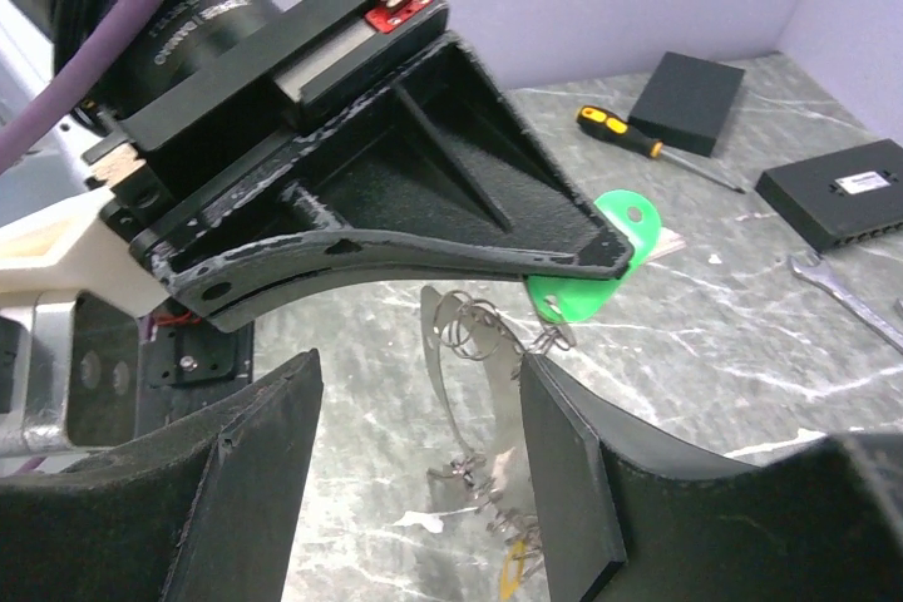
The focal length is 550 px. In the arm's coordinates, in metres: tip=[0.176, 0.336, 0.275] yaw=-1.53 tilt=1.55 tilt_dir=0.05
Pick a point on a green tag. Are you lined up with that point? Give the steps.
Green tag: at (582, 295)
Going straight down, the gripper lands at: (447, 581)
Offset right in the image ≈ 0.046 m
Offset up in the image ≈ 0.019 m
Image right, in the arm's axes = (cos(yaw), sin(yaw)) = (cos(-1.53), sin(-1.53)) = (0.041, -0.999)
Image up, in the arm's axes = (-sin(yaw), cos(yaw)) = (0.999, 0.041)
Move = offset right × image right + offset up × image up = 0.046 × (0.041, -0.999) + 0.019 × (0.999, 0.041) = (0.021, -0.045) m
Target = tip + move = (0.176, 0.336) + (0.021, -0.045) = (0.197, 0.291) m
Length of the move = √(0.021² + (-0.045)²) = 0.050 m
Lined up (within 0.02 m)? 0.050 ≥ 0.02, so no
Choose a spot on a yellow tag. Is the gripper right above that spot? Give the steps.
Yellow tag: at (516, 557)
Going straight down, the gripper lands at: (447, 581)
Offset right in the image ≈ 0.047 m
Offset up in the image ≈ 0.015 m
Image right, in the arm's axes = (cos(yaw), sin(yaw)) = (cos(-1.53), sin(-1.53)) = (0.041, -0.999)
Image up, in the arm's axes = (-sin(yaw), cos(yaw)) = (0.999, 0.041)
Move = offset right × image right + offset up × image up = 0.047 × (0.041, -0.999) + 0.015 × (0.999, 0.041) = (0.017, -0.046) m
Target = tip + move = (0.176, 0.336) + (0.017, -0.046) = (0.193, 0.290) m
Length of the move = √(0.017² + (-0.046)²) = 0.049 m
Lined up (within 0.02 m)? 0.049 ≥ 0.02, so no
